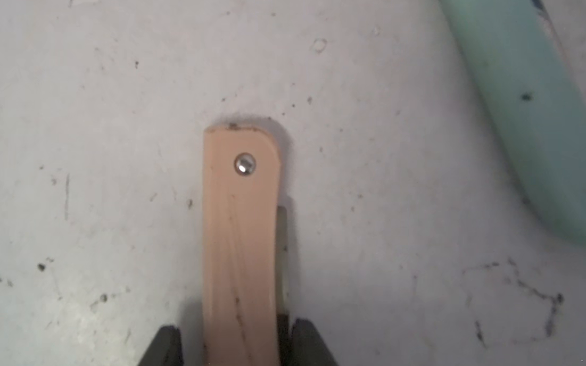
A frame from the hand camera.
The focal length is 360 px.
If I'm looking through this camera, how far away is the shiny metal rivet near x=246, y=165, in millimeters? 94 mm
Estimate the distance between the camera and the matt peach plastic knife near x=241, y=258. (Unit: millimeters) 93 mm
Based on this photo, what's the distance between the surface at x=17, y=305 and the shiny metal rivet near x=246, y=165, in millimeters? 76 mm
